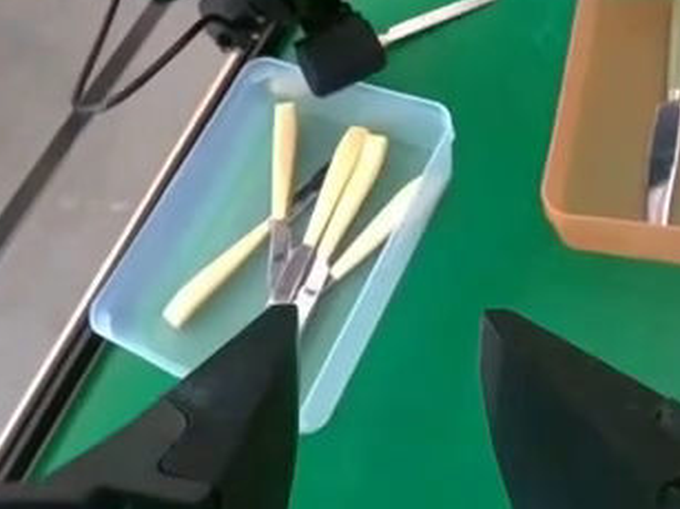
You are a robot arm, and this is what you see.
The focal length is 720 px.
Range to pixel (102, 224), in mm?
1751
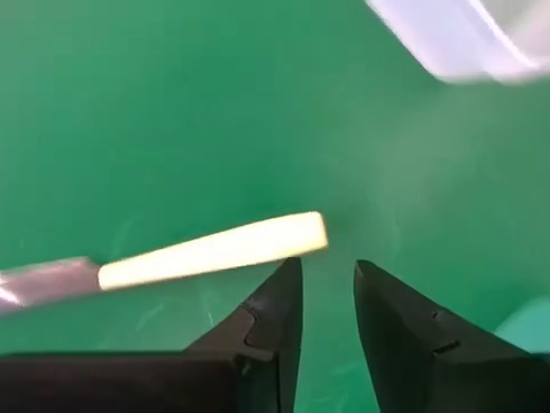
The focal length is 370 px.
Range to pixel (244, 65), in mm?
182
